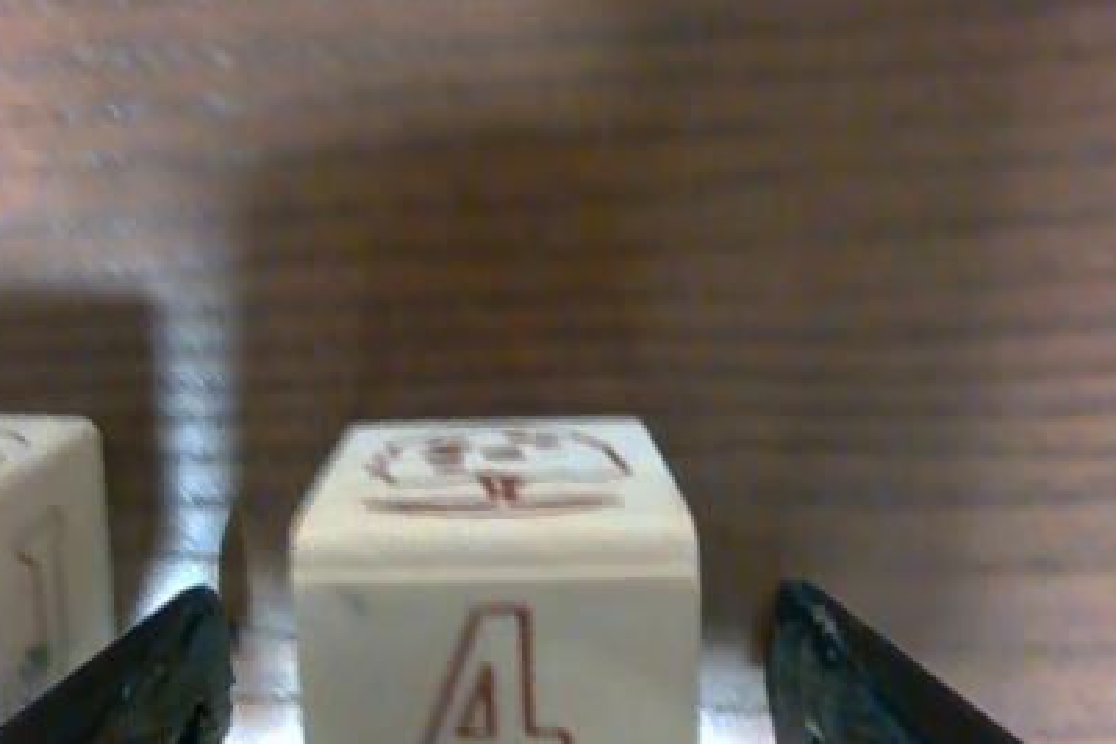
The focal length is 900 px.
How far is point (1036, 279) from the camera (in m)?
0.092
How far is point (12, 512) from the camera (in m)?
0.080
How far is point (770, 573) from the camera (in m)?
0.098
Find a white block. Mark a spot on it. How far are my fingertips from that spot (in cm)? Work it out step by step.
Where the fingertips would meet: at (481, 666), depth ≈ 9.5 cm
White block: at (495, 534), depth ≈ 7.0 cm
Forward = object depth - fingertip depth = 7.0 - 9.5 = -2.5 cm
Right of the fingertips ≈ 0.1 cm
Down from the fingertips ≈ -1.9 cm
Distance = sqrt(forward^2 + right^2 + down^2) = sqrt((-2.5)^2 + 0.1^2 + (-1.9)^2) = 3.1 cm
